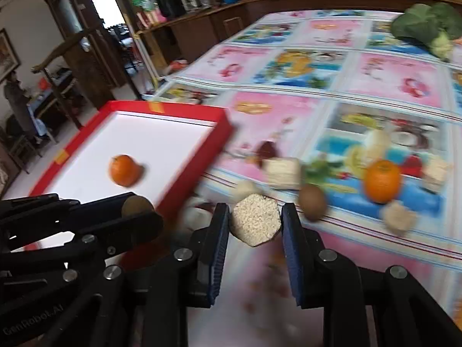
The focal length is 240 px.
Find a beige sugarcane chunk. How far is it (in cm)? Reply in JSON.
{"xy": [254, 218], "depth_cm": 11.3}
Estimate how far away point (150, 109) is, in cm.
31.2
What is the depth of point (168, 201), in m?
0.186
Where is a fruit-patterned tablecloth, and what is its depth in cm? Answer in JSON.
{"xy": [390, 78], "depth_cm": 25.9}
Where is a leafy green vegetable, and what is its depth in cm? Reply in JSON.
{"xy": [428, 25], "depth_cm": 25.4}
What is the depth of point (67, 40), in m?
0.784
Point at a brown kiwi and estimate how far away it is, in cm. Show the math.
Pixel: (312, 200)
Edge pixels: (303, 184), (322, 219)
Size in pixels = sqrt((322 - 303)**2 + (219 - 184)**2) = 40 px
True size ~ 2.8 cm
Depth = focal length * true size / size in pixels = 240 * 2.8 / 40 = 16.8 cm
